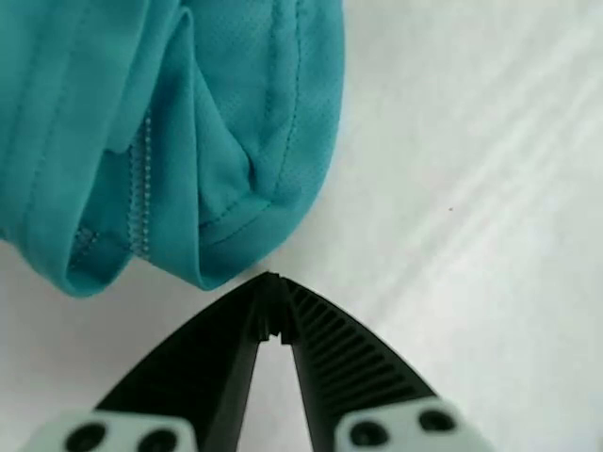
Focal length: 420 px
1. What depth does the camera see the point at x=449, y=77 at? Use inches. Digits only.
4.3
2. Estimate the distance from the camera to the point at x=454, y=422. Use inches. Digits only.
2.9
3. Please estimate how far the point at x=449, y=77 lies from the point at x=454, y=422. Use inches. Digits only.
3.2
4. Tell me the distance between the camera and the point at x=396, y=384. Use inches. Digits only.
3.4
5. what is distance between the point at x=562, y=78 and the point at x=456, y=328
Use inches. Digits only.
2.9
